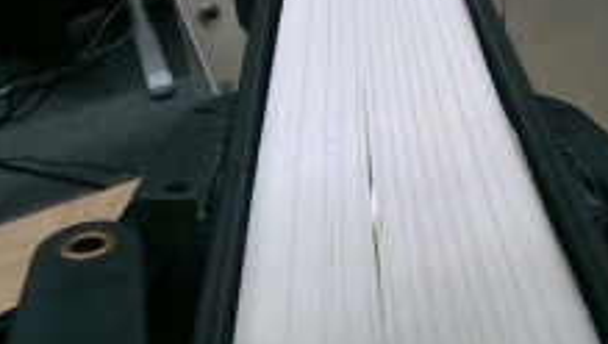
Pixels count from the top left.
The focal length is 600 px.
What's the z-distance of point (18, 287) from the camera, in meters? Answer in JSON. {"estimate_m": 0.343}
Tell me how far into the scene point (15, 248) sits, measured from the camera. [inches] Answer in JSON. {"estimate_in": 14.5}
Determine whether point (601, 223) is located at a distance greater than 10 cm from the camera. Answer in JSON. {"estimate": false}
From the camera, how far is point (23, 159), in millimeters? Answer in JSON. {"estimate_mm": 1515}
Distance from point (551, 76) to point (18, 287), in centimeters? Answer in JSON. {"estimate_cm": 30.5}
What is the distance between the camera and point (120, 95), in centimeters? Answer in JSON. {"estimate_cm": 170.2}
